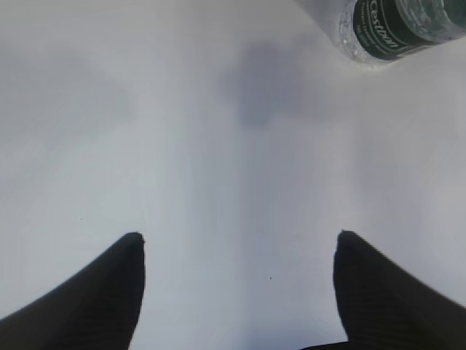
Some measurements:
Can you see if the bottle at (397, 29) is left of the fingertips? no
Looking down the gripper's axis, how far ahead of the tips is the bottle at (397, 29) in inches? around 5.2 inches
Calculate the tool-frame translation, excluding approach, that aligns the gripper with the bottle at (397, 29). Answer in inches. 3.8 inches right and 2.7 inches up
